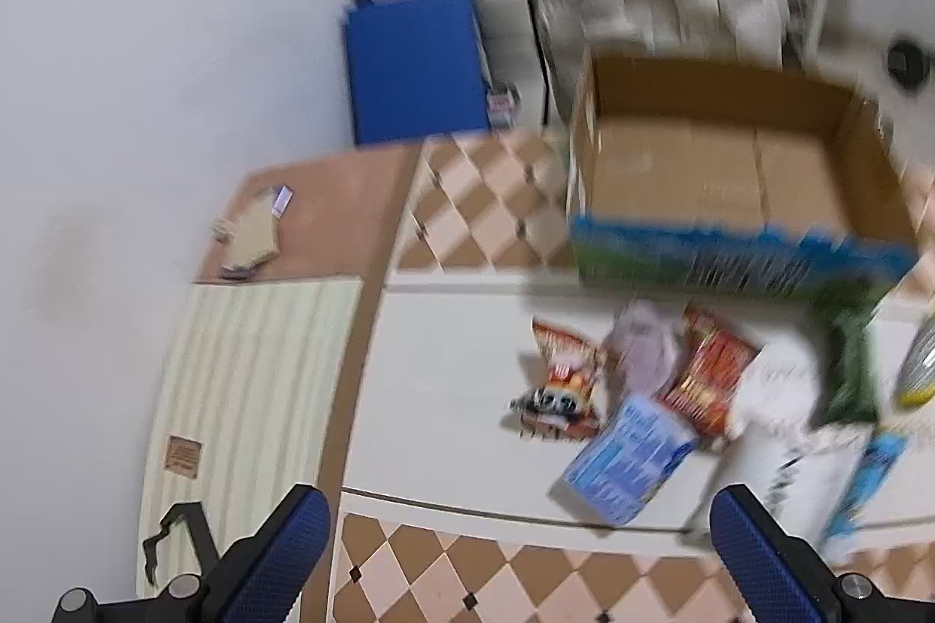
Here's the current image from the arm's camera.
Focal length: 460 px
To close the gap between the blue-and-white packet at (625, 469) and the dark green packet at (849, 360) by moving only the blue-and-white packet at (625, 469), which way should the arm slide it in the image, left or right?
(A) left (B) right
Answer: B
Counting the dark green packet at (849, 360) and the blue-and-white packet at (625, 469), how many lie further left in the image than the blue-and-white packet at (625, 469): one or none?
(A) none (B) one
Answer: A
